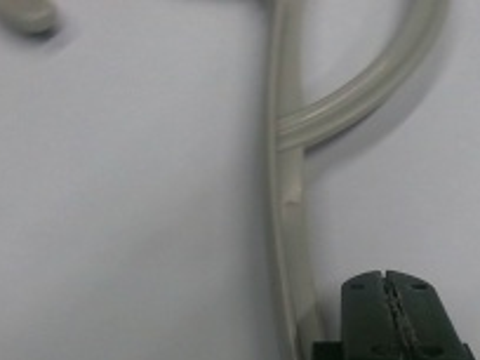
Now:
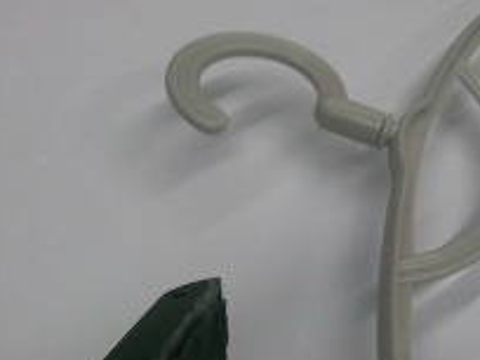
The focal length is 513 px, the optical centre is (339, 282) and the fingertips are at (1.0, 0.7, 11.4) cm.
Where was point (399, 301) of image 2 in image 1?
[277, 173]
